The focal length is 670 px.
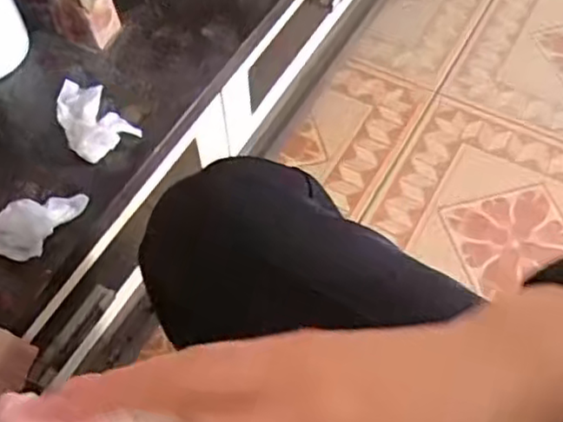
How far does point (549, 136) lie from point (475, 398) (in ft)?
3.12

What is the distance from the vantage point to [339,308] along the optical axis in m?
0.48

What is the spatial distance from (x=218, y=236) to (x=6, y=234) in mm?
202

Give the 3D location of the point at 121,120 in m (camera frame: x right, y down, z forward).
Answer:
(-0.153, -0.087, 0.642)

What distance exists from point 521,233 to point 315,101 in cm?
39.2

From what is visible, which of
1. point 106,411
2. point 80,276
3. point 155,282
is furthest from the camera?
point 80,276

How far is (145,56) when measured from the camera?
700 mm

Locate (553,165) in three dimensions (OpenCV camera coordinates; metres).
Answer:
(0.415, -0.070, 1.038)

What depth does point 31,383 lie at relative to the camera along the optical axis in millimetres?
617

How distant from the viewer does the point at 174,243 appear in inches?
18.84

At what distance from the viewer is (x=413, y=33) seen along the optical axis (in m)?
1.22

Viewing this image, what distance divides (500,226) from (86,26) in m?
0.64

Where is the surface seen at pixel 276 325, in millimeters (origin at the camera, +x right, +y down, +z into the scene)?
(-3, 83, 489)

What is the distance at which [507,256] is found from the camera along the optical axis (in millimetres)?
956

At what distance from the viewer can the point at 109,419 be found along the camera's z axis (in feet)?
0.65

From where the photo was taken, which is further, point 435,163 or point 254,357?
point 435,163

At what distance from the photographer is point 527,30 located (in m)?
1.22

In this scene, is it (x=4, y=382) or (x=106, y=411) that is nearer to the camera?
(x=106, y=411)

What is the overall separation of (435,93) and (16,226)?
0.77 m

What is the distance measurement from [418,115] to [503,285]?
12.33 inches

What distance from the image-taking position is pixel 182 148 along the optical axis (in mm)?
719

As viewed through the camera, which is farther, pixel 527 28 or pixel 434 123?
pixel 527 28

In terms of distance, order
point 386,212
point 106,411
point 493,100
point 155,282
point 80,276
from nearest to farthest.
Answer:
1. point 106,411
2. point 155,282
3. point 80,276
4. point 386,212
5. point 493,100
